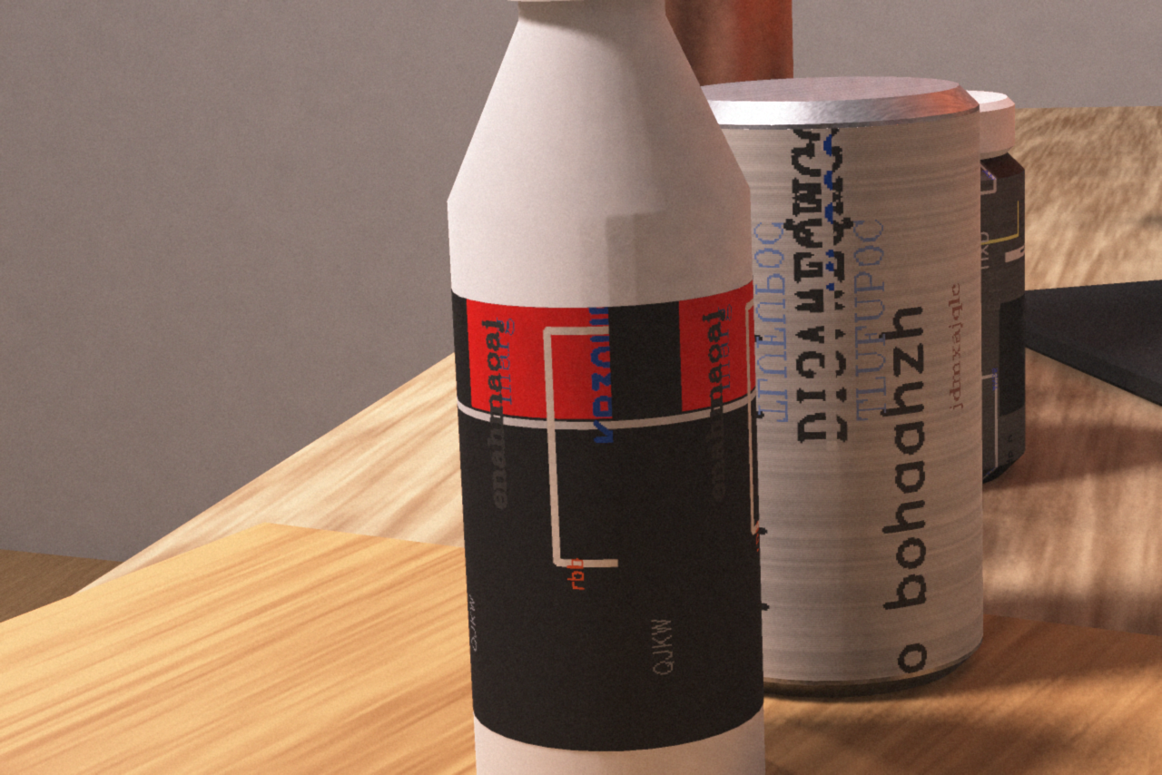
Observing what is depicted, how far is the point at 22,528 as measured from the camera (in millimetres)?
3937

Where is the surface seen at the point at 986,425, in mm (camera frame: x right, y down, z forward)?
(110, 10, 657)

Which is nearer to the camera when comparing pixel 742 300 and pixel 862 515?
pixel 742 300

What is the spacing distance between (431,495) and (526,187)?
277 mm

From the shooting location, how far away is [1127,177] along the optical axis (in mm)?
1314

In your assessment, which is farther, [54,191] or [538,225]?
[54,191]

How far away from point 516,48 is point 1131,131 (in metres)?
1.181

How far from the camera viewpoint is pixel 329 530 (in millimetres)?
647

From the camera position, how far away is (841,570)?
1.595 feet

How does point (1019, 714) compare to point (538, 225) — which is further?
point (1019, 714)

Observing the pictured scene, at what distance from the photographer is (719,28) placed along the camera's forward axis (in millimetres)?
728

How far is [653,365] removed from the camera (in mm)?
415

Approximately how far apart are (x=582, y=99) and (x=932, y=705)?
0.154 m

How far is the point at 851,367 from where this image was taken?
1.568 feet

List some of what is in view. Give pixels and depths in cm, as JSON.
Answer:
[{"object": "can", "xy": [864, 376], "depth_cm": 47.9}]

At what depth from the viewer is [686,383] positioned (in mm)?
418

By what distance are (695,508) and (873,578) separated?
0.253ft

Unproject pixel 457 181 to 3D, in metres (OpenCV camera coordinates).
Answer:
(-0.022, -0.037, 0.429)
